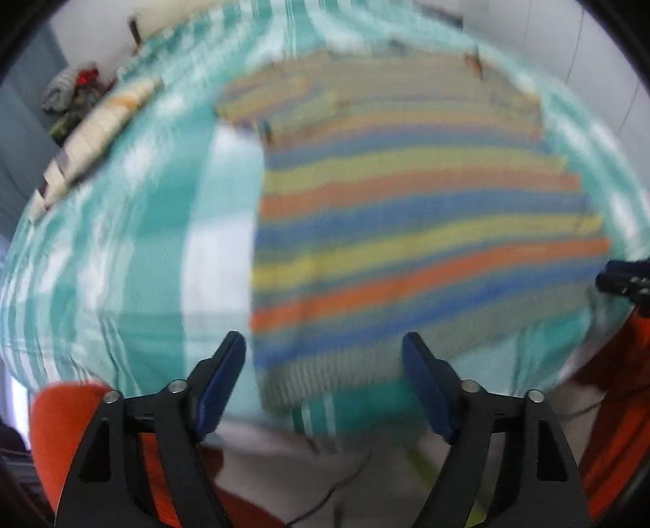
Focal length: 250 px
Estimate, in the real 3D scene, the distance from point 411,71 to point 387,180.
0.276 meters
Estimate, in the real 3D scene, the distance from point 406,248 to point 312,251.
0.067 meters
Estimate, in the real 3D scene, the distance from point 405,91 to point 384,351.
0.322 meters
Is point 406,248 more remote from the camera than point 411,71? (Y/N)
N
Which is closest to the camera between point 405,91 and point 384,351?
point 384,351
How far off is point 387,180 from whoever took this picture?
0.198 meters
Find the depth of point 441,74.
0.285 meters
